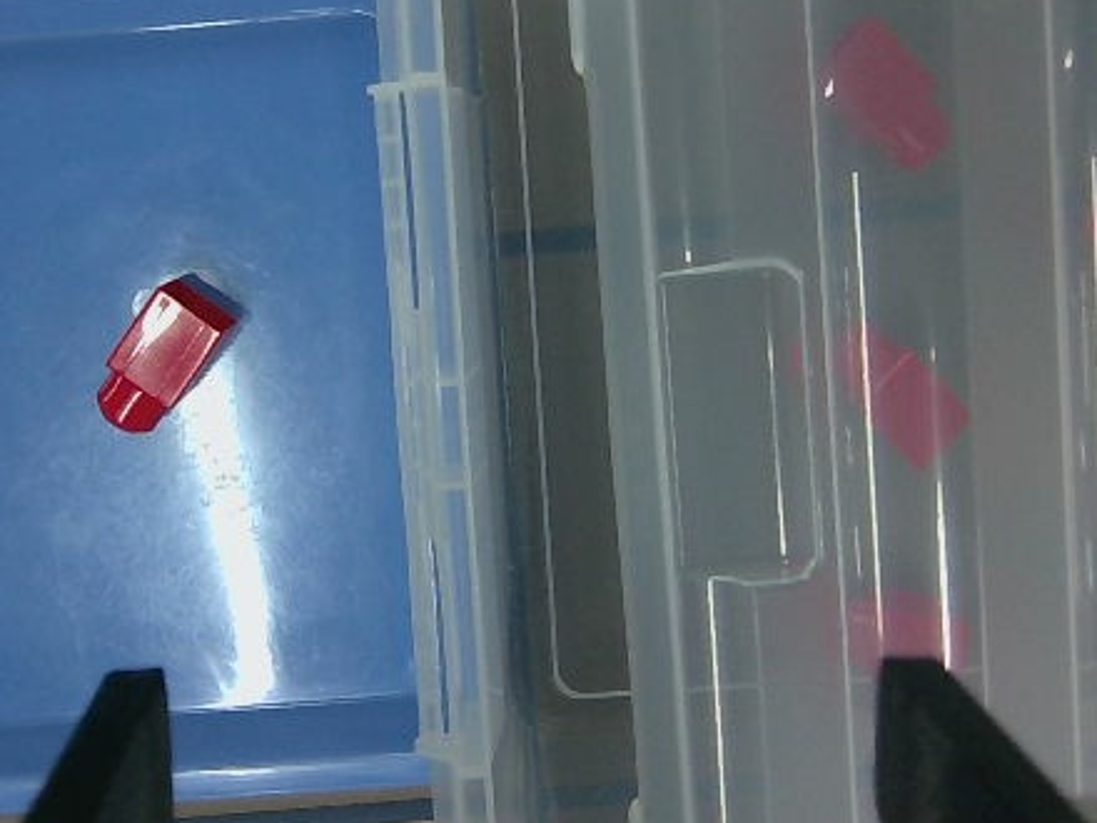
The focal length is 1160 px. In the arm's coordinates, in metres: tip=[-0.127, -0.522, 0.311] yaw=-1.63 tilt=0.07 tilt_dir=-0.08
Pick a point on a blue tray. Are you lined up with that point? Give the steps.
Blue tray: at (16, 143)
Where the gripper would land: (476, 464)
Error right in the picture ≈ -0.177 m
Error up in the picture ≈ 0.100 m
Picture right, in the arm's axes = (cos(yaw), sin(yaw)) = (cos(-1.63), sin(-1.63)) = (-0.059, -0.998)
Picture up, in the arm's axes = (-sin(yaw), cos(yaw)) = (0.998, -0.059)
Move = error right × picture right + error up × picture up = -0.177 × (-0.059, -0.998) + 0.100 × (0.998, -0.059) = (0.110, 0.171) m
Goal = tip + move = (-0.127, -0.522) + (0.110, 0.171) = (-0.017, -0.351) m
Distance to move = √(0.110² + 0.171²) = 0.203 m
Lined up (within 0.02 m)? 0.203 ≥ 0.02, so no
